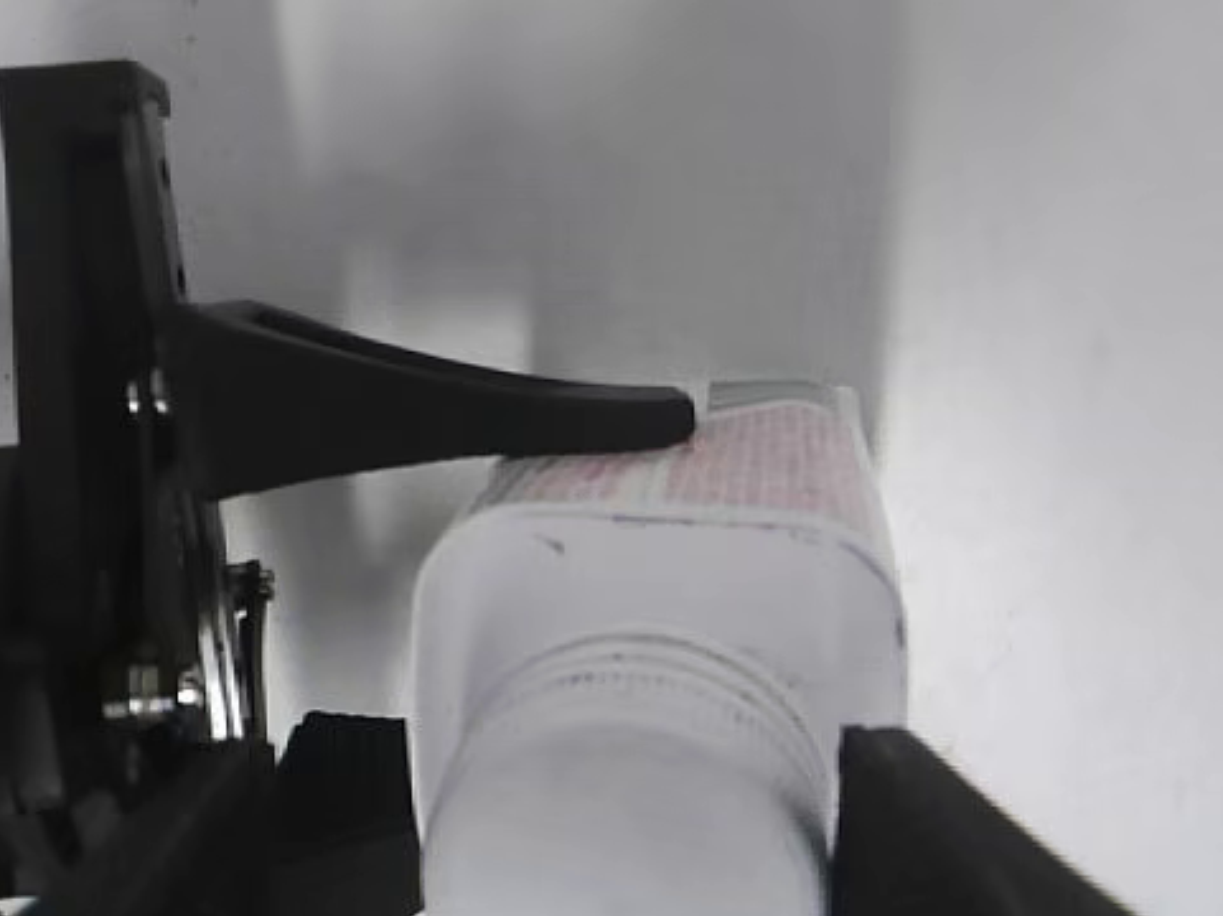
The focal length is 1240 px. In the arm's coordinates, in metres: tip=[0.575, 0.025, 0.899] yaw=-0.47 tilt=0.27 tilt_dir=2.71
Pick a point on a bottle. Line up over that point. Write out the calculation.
Bottle: at (652, 634)
Where the gripper would land: (558, 826)
Gap right in the picture ≈ 0.006 m
Gap up in the picture ≈ 0.013 m
Picture right, in the arm's axes = (cos(yaw), sin(yaw)) = (cos(-0.47), sin(-0.47)) = (0.892, -0.453)
Picture up, in the arm's axes = (-sin(yaw), cos(yaw)) = (0.453, 0.892)
Move = gap right · picture right + gap up · picture up = 0.006 · (0.892, -0.453) + 0.013 · (0.453, 0.892) = (0.011, 0.009) m
New position = tip + move = (0.575, 0.025) + (0.011, 0.009) = (0.586, 0.034) m
Distance to move = √(0.011² + 0.009²) = 0.014 m
Lined up before the move (within 0.02 m)? 0.014 < 0.02, so yes
